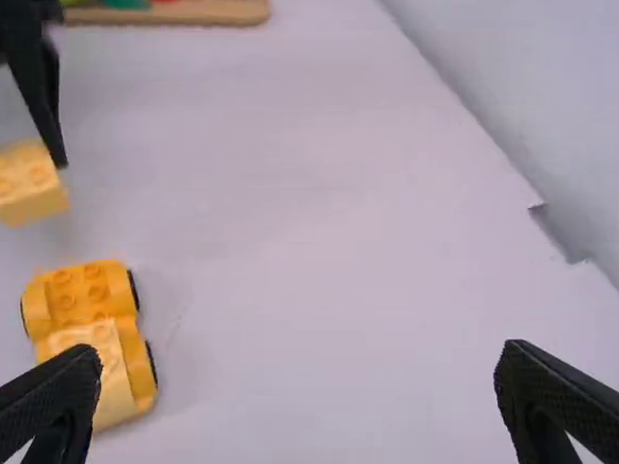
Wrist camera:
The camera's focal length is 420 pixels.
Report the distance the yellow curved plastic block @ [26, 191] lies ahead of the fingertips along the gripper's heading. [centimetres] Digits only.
11.2
